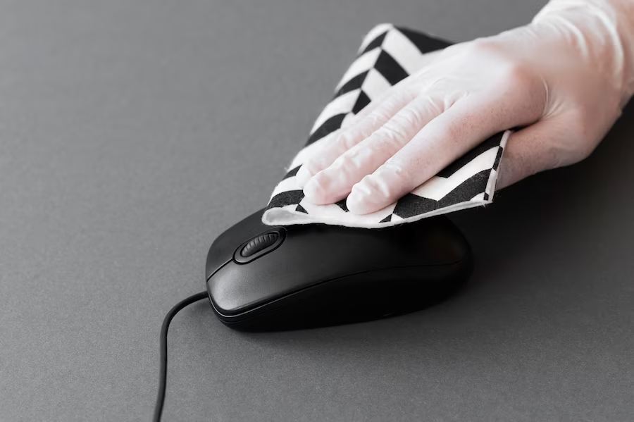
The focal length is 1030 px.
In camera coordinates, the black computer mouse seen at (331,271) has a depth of 39 centimeters.
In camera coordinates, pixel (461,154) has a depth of 42 centimeters.
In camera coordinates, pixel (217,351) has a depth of 41 centimeters.
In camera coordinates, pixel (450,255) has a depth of 41 centimeters.
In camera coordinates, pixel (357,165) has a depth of 42 centimeters.
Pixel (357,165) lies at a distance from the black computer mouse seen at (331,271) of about 5 centimeters.
